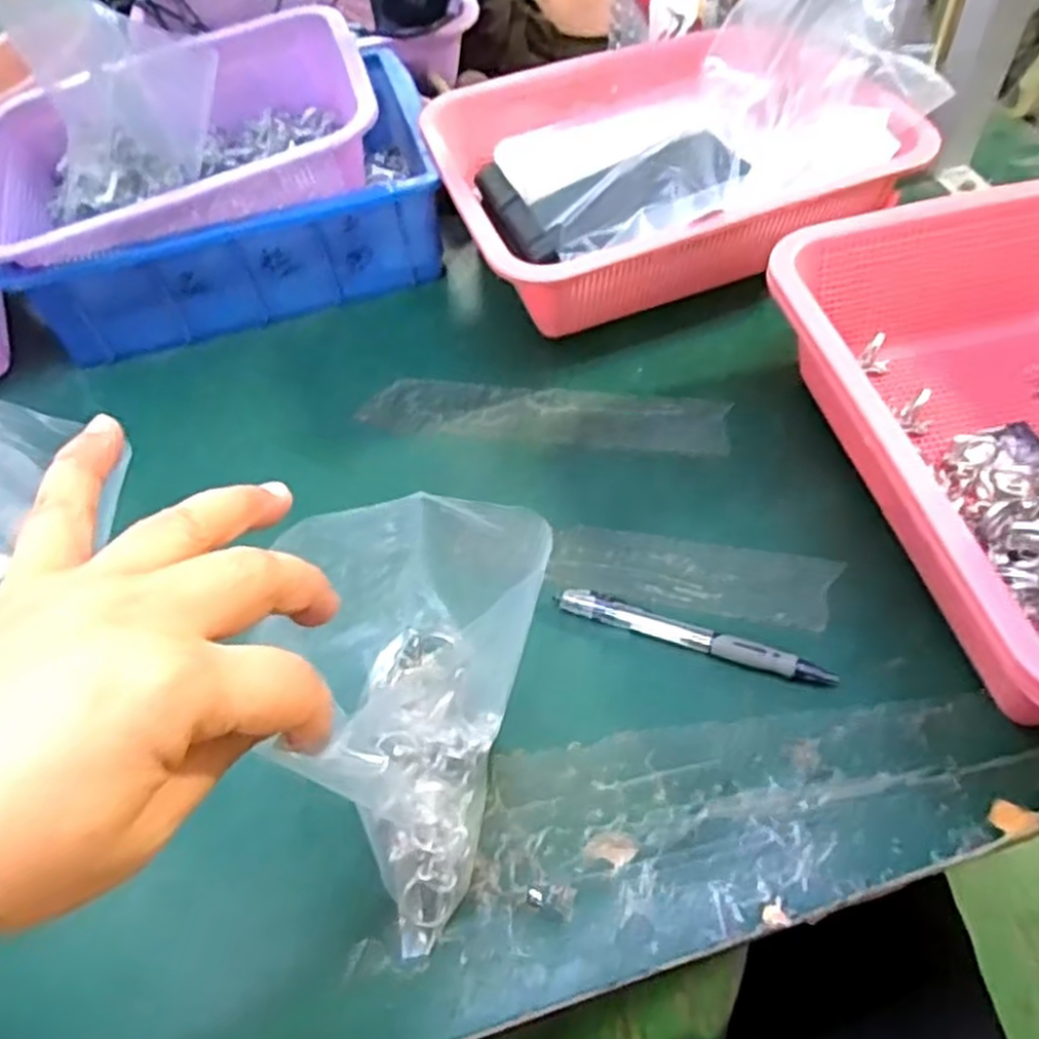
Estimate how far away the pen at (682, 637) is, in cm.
40.1
